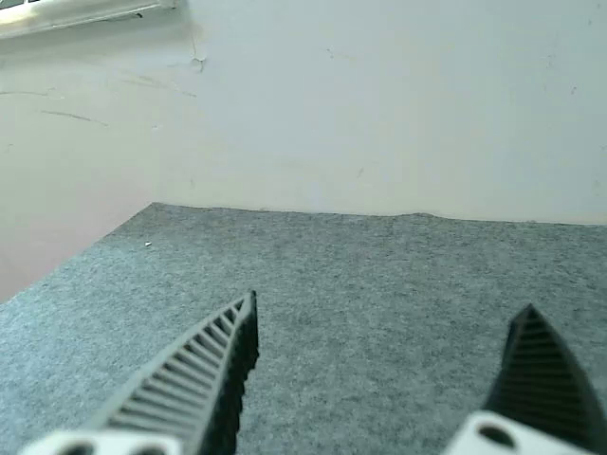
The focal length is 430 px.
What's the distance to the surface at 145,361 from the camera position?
32.2 centimetres.
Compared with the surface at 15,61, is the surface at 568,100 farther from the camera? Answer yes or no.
No.
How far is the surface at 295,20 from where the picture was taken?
42.8 centimetres.
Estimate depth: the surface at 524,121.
39.5 centimetres.
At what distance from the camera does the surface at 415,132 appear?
43.4 centimetres.
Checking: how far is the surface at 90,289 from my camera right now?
42.8 centimetres.
